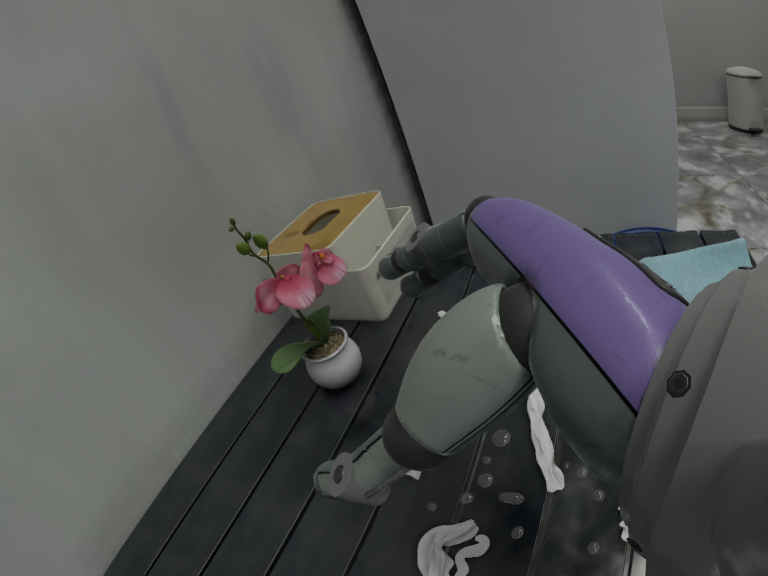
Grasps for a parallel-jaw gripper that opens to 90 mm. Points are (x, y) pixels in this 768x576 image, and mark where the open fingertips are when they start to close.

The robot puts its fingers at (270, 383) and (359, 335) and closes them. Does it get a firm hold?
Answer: Yes

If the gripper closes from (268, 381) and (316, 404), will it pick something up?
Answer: No

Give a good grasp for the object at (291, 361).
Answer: [[296, 323], [350, 327]]

